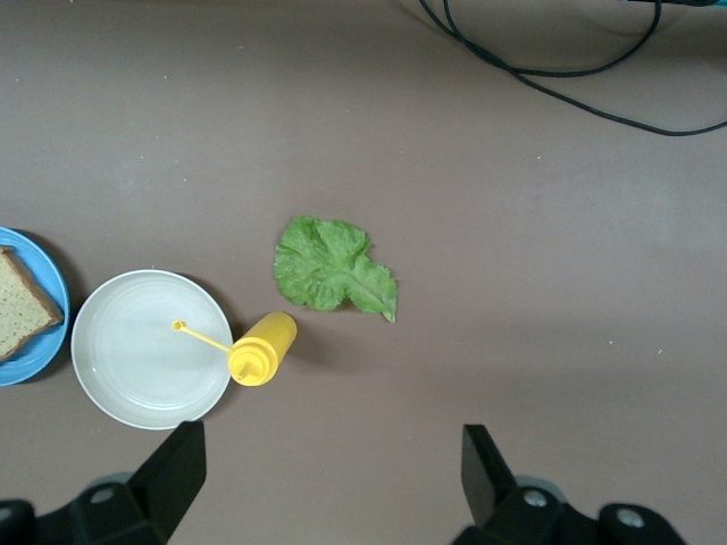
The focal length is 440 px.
### What's the depth of the spot at (520, 50) in this frame? Give it in centimeters. Tell me briefly.
Looks like 51.4 cm.

### Quick check: how far is the spot at (259, 179) from the spot at (671, 43)? Give it in centimeters. Answer in a sentence.
That's roughly 51.5 cm.

### I'm trying to figure out if the spot at (470, 519) or the spot at (78, 500) is closer to the camera. Which? Answer in a sentence.
I'd say the spot at (78, 500).

### Camera-to-spot at (306, 286) range? Give it in centimeters. Answer in a sentence.
I'd estimate 54.2 cm.

### distance camera the spot at (259, 179)
Give it in centimeters. Answer in a sentence.
I'd estimate 53.6 cm.

